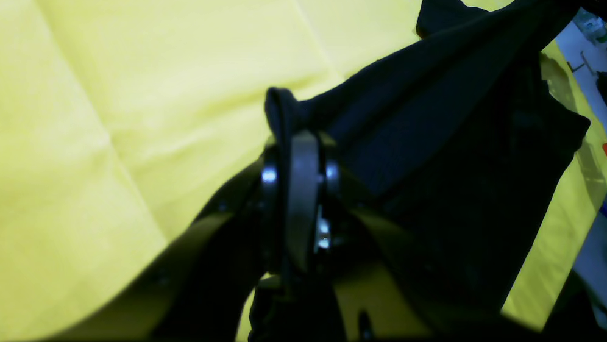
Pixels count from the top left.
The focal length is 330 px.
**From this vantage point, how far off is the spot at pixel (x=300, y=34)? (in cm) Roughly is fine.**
33cm.

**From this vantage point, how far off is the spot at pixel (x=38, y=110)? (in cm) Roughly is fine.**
20cm.

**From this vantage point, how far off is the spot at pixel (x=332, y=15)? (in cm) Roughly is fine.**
36cm.

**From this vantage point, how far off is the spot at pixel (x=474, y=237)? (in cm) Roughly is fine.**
37cm.

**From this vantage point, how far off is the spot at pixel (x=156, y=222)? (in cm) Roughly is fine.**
22cm.

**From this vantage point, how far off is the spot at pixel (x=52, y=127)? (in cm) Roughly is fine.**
20cm.

